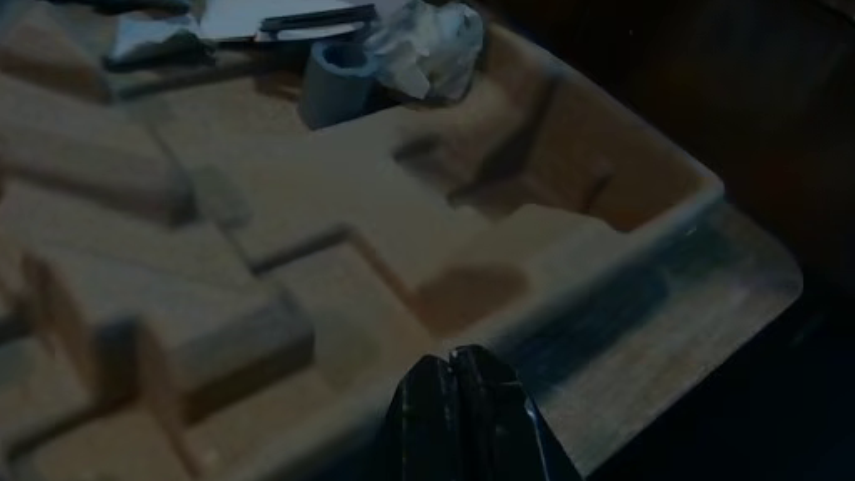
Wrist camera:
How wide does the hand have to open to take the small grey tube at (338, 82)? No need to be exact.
3 centimeters
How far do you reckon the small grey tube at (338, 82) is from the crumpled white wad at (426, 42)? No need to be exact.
4 centimeters
